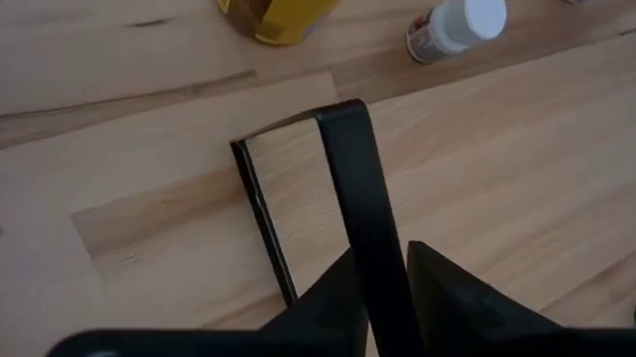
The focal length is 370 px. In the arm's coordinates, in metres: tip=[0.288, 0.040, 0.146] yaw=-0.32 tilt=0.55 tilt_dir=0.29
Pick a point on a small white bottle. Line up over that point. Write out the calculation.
Small white bottle: pixel (463, 23)
Going straight down, the gripper lands at: (269, 215)
Error right in the image ≈ 0.103 m
Error up in the image ≈ 0.119 m
Image right, in the arm's axes = (cos(yaw), sin(yaw)) = (cos(-0.32), sin(-0.32)) = (0.949, -0.315)
Image up, in the arm's axes = (-sin(yaw), cos(yaw)) = (0.315, 0.949)
Move = error right × image right + error up × image up = 0.103 × (0.949, -0.315) + 0.119 × (0.315, 0.949) = (0.135, 0.080) m
Target = tip + move = (0.288, 0.040) + (0.135, 0.080) = (0.423, 0.120) m
Length of the move = √(0.135² + 0.080²) = 0.157 m
Already lined up (within 0.02 m)? 0.157 ≥ 0.02, so no
